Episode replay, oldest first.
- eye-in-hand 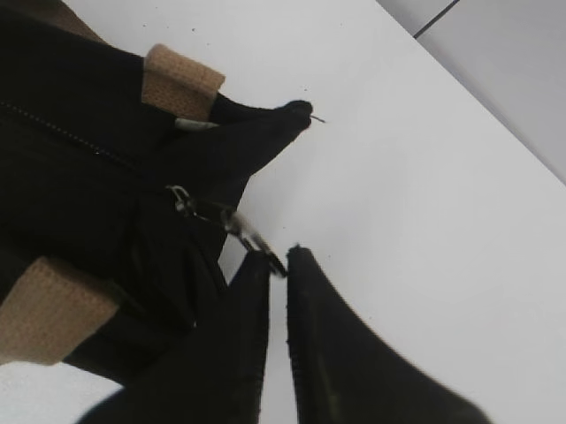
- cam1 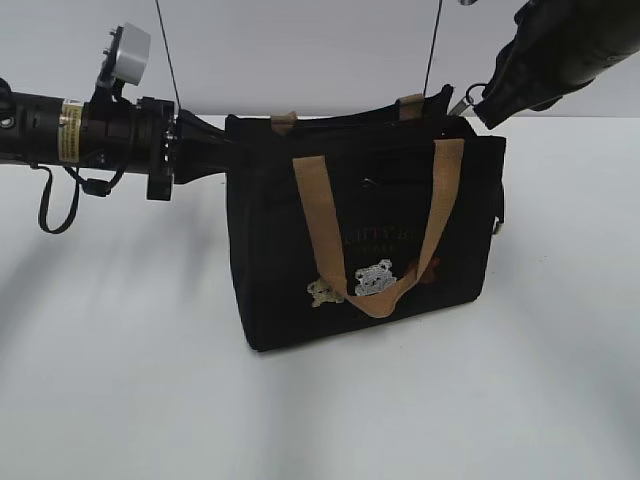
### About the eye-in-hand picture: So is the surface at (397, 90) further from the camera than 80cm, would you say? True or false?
false

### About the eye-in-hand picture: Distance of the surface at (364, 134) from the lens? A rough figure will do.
It's 37cm away.

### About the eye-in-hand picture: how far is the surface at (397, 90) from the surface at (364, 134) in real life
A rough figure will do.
Around 6cm.

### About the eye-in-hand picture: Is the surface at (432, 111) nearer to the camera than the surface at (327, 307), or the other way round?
The surface at (327, 307), by the look of it.

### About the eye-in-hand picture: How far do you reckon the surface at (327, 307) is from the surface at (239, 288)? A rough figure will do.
Looks like 2cm.

